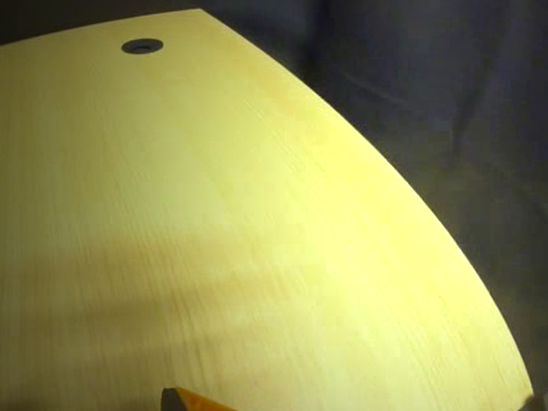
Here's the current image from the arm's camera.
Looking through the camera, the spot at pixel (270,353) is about 21.6 centimetres away.
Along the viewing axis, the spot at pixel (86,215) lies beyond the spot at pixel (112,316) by 5.1 centimetres.
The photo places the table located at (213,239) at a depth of 26.7 centimetres.
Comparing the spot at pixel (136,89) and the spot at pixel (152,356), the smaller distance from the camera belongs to the spot at pixel (152,356).
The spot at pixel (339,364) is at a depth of 21.8 centimetres.
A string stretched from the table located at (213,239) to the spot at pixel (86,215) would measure 9.2 centimetres.
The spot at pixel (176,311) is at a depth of 22.5 centimetres.
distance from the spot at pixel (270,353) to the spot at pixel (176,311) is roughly 6.1 centimetres
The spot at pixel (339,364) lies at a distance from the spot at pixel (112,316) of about 13.6 centimetres.
